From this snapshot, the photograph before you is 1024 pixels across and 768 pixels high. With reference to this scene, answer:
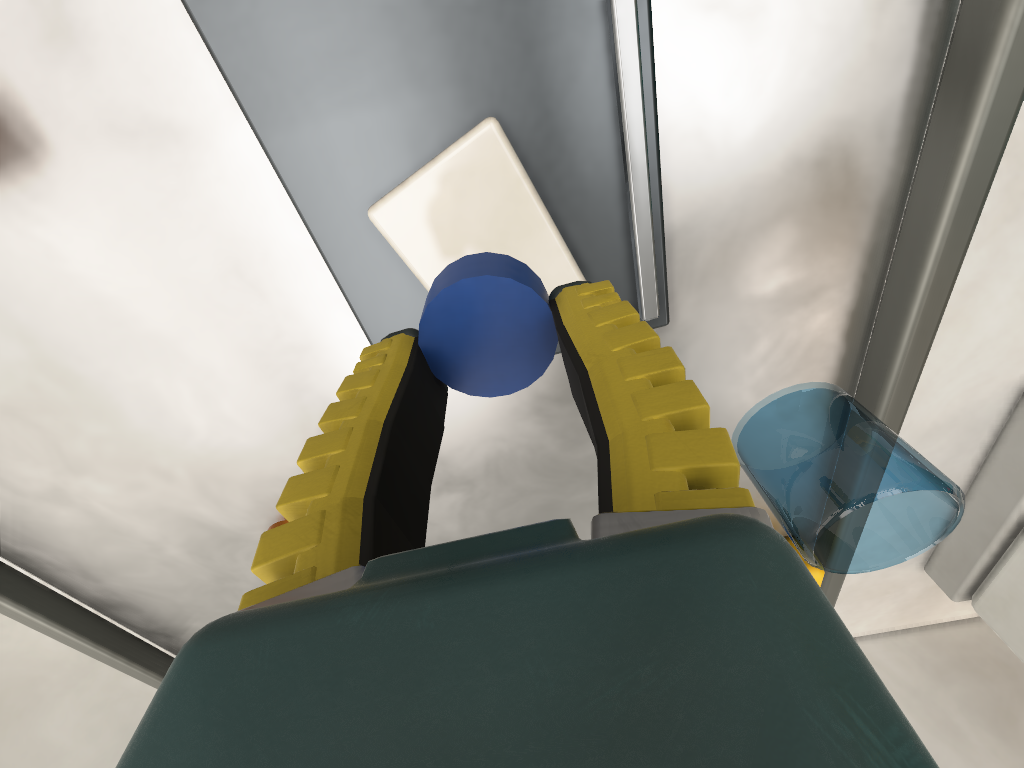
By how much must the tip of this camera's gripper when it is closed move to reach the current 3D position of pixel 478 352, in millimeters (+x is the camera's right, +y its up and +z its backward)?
(-5, -1, 6)

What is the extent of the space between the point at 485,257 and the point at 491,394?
0.045 metres

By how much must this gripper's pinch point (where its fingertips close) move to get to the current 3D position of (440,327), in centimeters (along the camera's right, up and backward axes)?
(-1.6, 0.7, 1.2)

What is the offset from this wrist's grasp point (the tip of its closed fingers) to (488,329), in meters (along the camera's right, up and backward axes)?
(-0.002, 0.006, 0.011)

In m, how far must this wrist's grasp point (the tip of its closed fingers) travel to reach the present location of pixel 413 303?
0.103

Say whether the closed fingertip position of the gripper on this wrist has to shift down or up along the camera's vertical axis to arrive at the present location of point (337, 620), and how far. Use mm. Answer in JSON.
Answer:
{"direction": "down", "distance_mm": 39}

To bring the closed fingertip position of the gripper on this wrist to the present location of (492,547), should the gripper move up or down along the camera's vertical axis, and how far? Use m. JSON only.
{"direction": "down", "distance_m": 0.033}

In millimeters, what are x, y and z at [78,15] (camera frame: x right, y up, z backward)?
(-166, 141, -160)

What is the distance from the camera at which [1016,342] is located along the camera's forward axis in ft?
4.347

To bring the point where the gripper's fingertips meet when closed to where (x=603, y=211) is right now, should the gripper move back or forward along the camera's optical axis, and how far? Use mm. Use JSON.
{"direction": "forward", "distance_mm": 63}

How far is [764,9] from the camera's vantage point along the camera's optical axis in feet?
0.557

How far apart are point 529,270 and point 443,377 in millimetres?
45

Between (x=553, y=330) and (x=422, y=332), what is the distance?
0.041 metres

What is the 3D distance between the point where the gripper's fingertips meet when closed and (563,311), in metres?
0.030

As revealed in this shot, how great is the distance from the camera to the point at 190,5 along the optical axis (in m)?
0.153

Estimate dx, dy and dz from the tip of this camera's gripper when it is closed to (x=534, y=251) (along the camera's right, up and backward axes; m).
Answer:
(0.017, 0.054, -0.064)

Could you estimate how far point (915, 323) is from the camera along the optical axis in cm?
23.2

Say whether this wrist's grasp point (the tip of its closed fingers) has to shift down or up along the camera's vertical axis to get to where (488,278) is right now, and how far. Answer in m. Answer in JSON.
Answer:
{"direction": "up", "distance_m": 0.020}

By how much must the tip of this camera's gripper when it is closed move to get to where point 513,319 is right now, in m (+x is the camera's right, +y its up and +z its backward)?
(0.006, 0.009, 0.012)

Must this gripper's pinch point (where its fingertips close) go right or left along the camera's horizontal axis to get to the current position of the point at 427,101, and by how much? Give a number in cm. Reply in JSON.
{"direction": "left", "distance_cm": 2.9}
